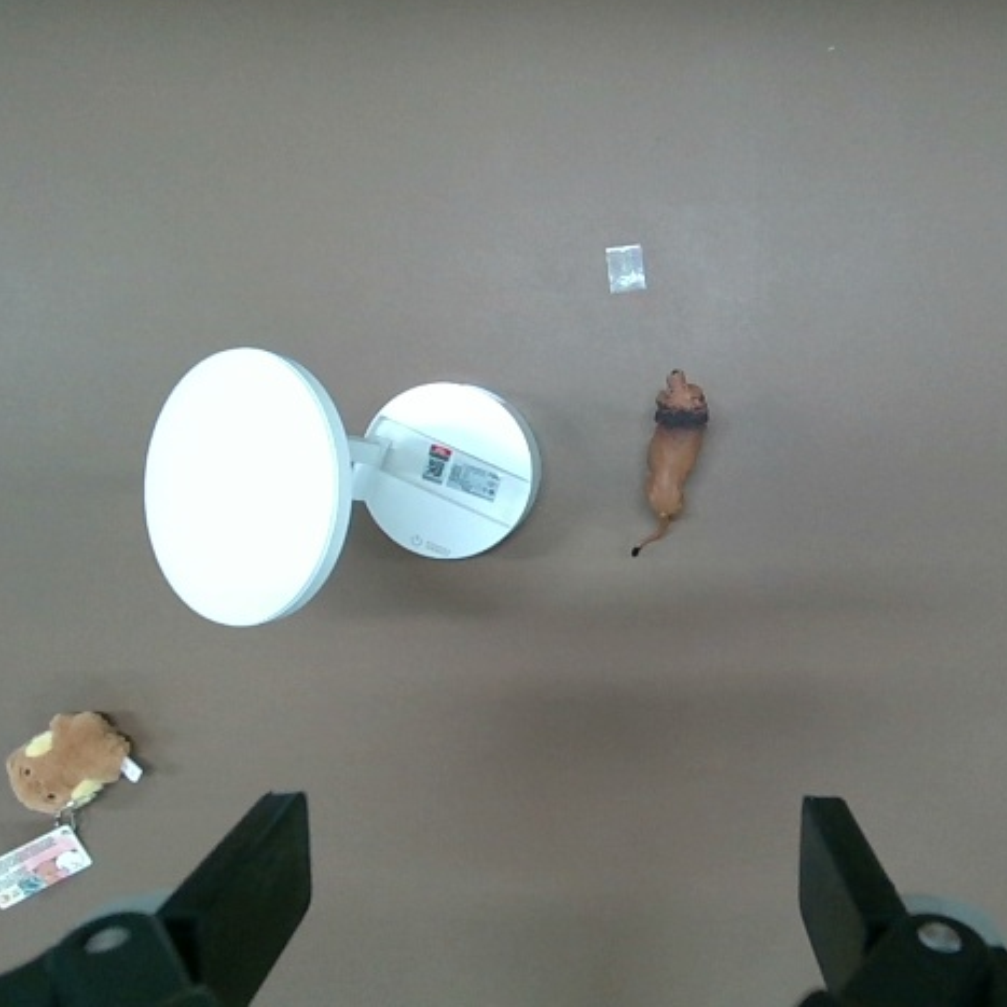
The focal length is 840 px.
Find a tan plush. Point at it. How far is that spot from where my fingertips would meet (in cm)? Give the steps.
Where the fingertips would meet: pixel (558, 814), depth ≈ 16.4 cm
Tan plush: pixel (59, 770), depth ≈ 59.0 cm
Ahead = object depth - fingertip depth = 59.0 - 16.4 = 42.6 cm
Right of the fingertips ≈ -38.2 cm
Down from the fingertips ≈ 13.2 cm
Distance = √(ahead² + right² + down²) = √(42.6² + (-38.2)² + 13.2²) = 58.7 cm
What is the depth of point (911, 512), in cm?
56.8
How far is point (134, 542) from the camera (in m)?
0.60
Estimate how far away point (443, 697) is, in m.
0.60
